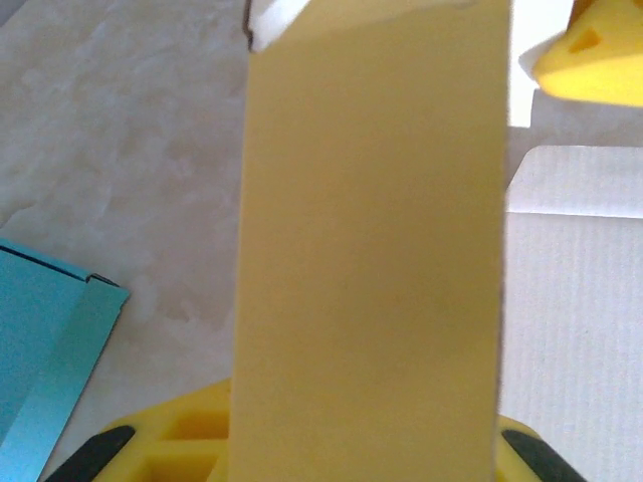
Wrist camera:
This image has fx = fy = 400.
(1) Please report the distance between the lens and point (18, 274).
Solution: Point (18, 274) sits about 197 millimetres away.
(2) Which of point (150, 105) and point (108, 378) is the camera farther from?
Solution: Point (150, 105) is further.
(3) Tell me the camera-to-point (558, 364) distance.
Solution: Its depth is about 175 millimetres.
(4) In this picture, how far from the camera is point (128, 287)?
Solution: 223 millimetres from the camera.
